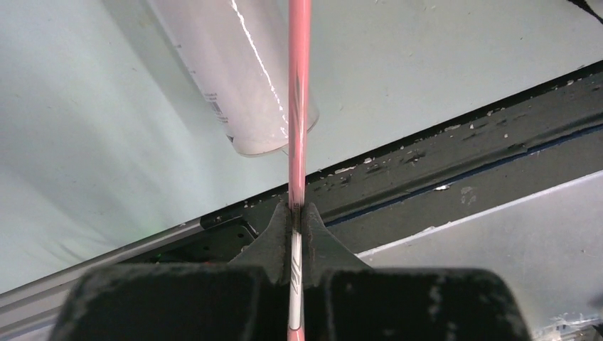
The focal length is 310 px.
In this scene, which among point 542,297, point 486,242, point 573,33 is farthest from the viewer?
point 542,297

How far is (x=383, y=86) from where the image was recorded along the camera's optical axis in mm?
243

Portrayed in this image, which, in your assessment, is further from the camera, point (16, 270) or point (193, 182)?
point (16, 270)

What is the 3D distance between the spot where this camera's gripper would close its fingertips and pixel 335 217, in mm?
172

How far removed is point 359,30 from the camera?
217 mm

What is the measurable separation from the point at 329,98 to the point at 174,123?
12.5cm

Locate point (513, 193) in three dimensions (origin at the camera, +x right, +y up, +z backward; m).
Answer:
(0.220, -0.024, -0.319)

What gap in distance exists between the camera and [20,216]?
0.922 ft

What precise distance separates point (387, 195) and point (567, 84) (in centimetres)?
17.7

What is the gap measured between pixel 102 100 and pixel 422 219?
315mm

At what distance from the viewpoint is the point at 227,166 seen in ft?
0.89

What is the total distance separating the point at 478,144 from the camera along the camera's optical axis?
11.07 inches

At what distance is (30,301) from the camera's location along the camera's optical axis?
0.35 meters

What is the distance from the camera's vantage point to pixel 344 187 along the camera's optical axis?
0.969 feet

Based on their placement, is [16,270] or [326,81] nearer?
[326,81]

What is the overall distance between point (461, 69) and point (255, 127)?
0.17 metres

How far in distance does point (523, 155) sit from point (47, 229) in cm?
46.6

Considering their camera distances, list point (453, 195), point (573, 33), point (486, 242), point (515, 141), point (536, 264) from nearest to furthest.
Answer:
point (573, 33)
point (515, 141)
point (453, 195)
point (486, 242)
point (536, 264)

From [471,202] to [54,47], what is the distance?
1.257ft

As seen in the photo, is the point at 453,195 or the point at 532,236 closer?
the point at 453,195

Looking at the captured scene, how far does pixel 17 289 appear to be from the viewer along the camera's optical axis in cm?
33.7

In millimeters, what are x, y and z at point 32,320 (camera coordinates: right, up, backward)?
(-328, -181, -367)

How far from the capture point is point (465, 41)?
22.9 cm

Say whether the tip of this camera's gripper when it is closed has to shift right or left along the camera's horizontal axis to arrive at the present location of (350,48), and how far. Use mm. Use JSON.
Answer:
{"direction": "right", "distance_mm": 37}

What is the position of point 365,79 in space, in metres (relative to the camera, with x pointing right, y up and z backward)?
(0.049, 0.071, -0.239)

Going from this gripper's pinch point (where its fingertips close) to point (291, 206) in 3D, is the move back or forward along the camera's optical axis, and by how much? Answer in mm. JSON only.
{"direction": "back", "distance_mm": 19}

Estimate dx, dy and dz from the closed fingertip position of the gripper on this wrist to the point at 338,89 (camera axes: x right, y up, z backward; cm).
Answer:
(3.0, 8.2, -9.1)
